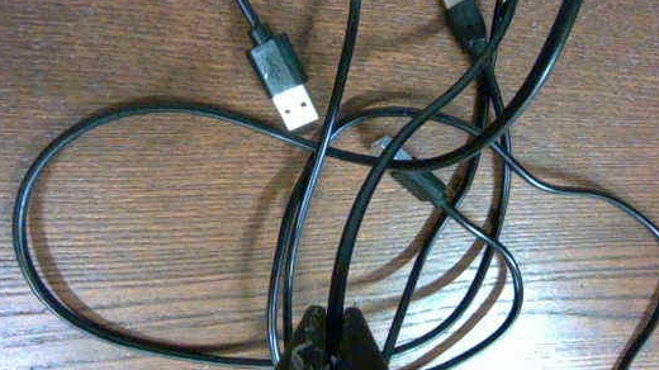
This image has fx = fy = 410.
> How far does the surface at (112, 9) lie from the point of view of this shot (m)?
0.131
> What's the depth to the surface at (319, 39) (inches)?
5.6
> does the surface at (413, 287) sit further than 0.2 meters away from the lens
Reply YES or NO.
NO
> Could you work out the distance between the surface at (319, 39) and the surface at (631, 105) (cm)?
13.2
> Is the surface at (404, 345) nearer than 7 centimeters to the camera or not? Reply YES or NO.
NO
